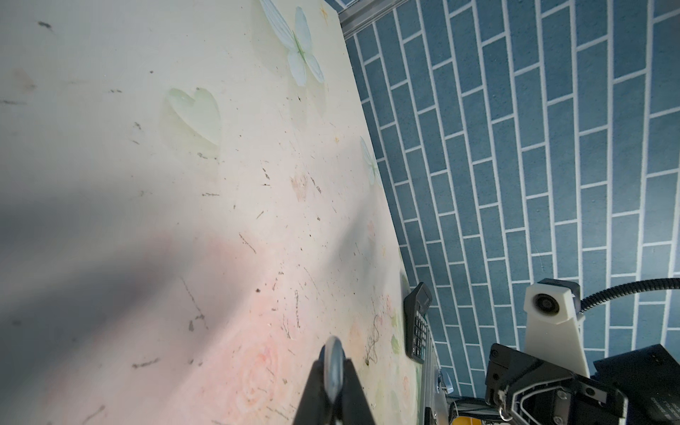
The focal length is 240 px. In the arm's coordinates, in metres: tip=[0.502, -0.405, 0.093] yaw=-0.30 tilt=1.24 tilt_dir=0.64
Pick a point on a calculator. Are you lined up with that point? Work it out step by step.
Calculator: at (416, 301)
Where the gripper would land, going straight down: (208, 364)
Gap right in the picture ≈ 0.439 m
Gap up in the picture ≈ 0.078 m
Picture right, in the arm's axes = (cos(yaw), sin(yaw)) = (cos(-0.30), sin(-0.30)) = (0.955, -0.296)
Picture up, in the arm's axes = (-sin(yaw), cos(yaw)) = (0.296, 0.955)
Move = gap right × picture right + gap up × picture up = 0.439 × (0.955, -0.296) + 0.078 × (0.296, 0.955) = (0.442, -0.055) m
Goal = tip + move = (0.502, -0.405) + (0.442, -0.055) = (0.944, -0.460) m
Distance to move = √(0.442² + (-0.055)²) = 0.445 m
Lined up (within 0.02 m)? 0.445 ≥ 0.02, so no
